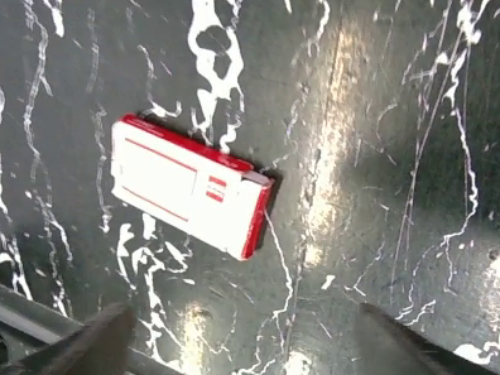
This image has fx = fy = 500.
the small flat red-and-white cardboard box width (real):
0.04 metres
